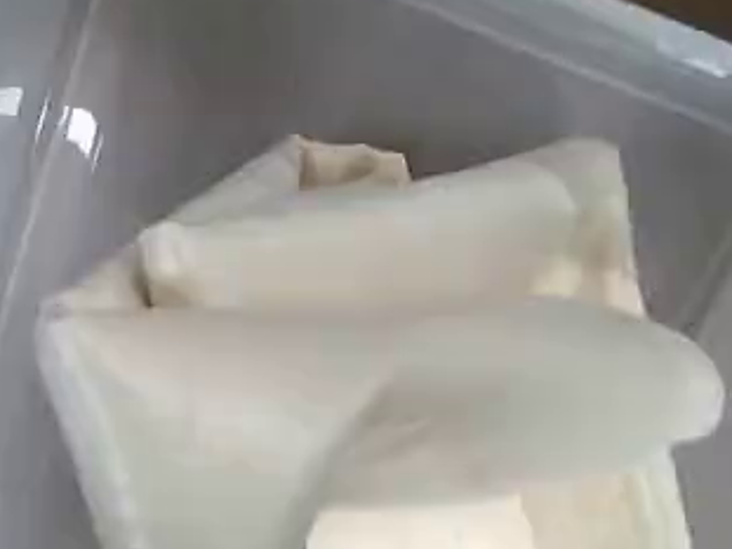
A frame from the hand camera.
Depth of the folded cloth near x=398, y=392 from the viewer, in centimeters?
14.3 centimeters
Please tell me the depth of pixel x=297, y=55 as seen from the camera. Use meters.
0.280 meters
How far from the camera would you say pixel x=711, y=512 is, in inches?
12.0 inches
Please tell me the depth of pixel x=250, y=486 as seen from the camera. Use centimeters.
11.7 centimeters
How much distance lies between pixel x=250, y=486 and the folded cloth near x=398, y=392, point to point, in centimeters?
3.4 centimeters
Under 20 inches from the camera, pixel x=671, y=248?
yes
